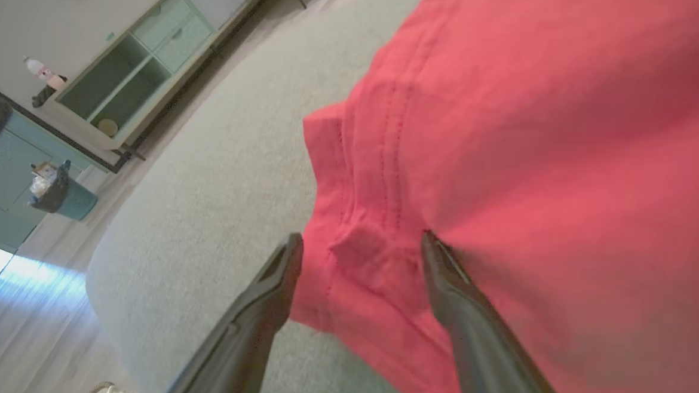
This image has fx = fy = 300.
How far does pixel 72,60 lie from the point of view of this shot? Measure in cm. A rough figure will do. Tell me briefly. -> Estimated at 159 centimetres.
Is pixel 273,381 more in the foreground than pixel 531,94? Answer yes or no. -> no
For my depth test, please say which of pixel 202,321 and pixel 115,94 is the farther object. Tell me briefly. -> Looks like pixel 115,94.
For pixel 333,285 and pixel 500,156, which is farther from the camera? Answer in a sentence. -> I think pixel 333,285.
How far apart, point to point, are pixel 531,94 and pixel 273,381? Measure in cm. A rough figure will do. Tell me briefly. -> Somewhere around 15 centimetres.
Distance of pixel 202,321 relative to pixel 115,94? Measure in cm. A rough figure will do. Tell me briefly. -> roughly 208 centimetres
